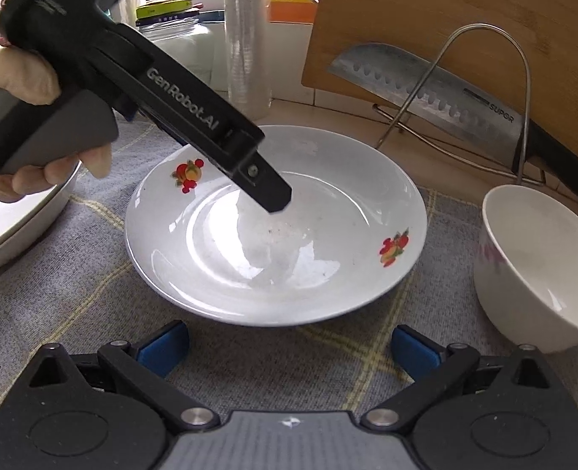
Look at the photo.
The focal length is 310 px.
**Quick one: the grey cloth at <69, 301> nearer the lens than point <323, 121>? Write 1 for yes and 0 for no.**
1

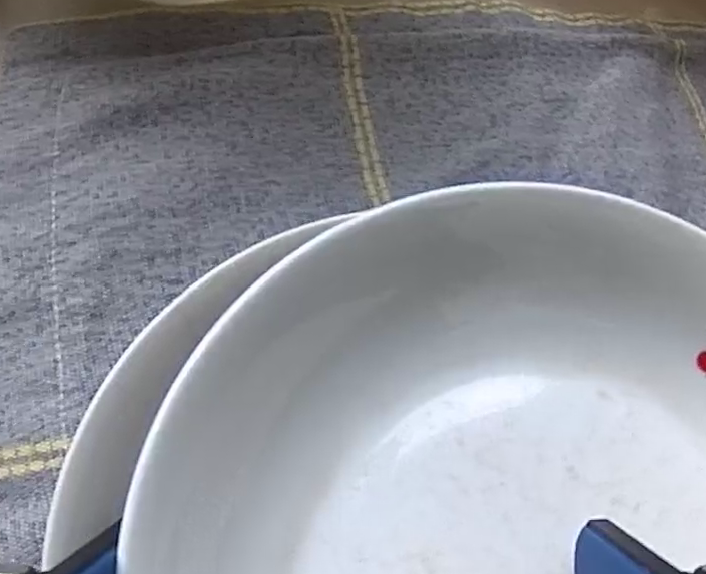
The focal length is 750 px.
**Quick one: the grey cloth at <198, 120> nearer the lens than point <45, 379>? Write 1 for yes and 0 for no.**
0

